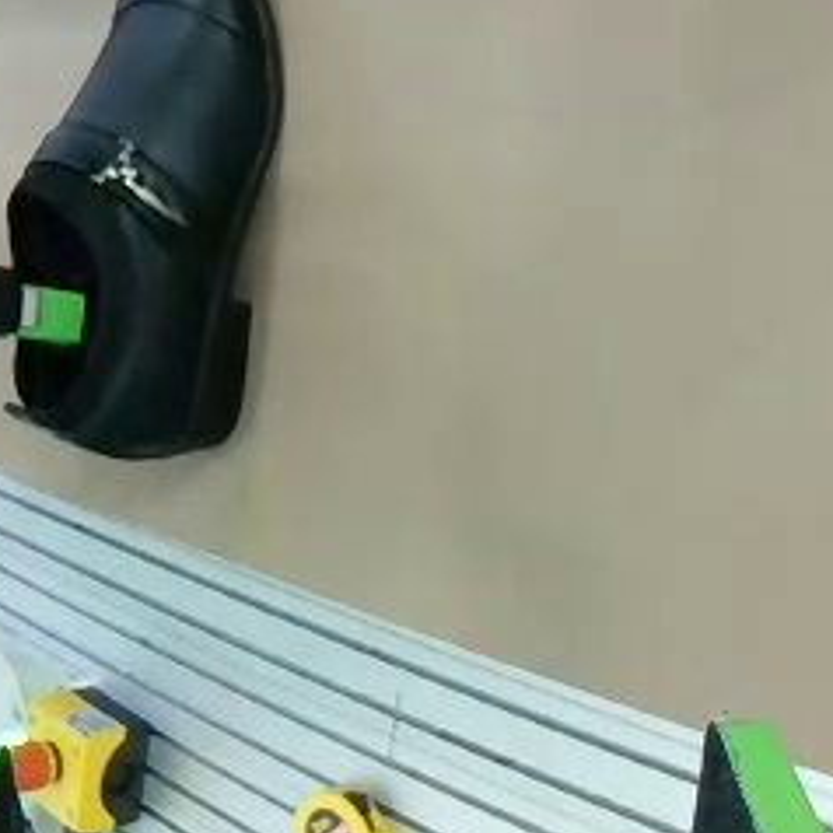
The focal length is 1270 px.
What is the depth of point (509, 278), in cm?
48.7
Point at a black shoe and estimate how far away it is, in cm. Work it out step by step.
Location: (134, 201)
Edge pixels: (37, 155), (259, 185)
Size in pixels = √((259 - 37)² + (185 - 155)²) = 224 px
Physical size ≈ 10.0 cm
Distance = focal length · physical size / size in pixels = 1270 · 10.0 / 224 = 56.7 cm
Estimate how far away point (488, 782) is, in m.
0.665
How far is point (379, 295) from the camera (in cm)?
53.4
